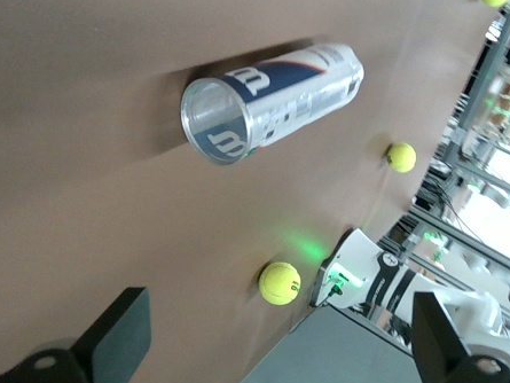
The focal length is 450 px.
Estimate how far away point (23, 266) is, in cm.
31.1
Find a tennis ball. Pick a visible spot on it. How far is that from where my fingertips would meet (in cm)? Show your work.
Where the fingertips would meet: pixel (281, 316), depth ≈ 16.4 cm
Tennis ball: pixel (279, 281), depth ≈ 70.2 cm
Forward = object depth - fingertip depth = 70.2 - 16.4 = 53.8 cm
Right of the fingertips ≈ -3.8 cm
Down from the fingertips ≈ 14.8 cm
Distance = sqrt(forward^2 + right^2 + down^2) = sqrt(53.8^2 + (-3.8)^2 + 14.8^2) = 55.9 cm
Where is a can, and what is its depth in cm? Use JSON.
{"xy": [238, 111], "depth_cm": 36.1}
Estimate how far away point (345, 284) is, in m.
1.046
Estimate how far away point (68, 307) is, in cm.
36.9
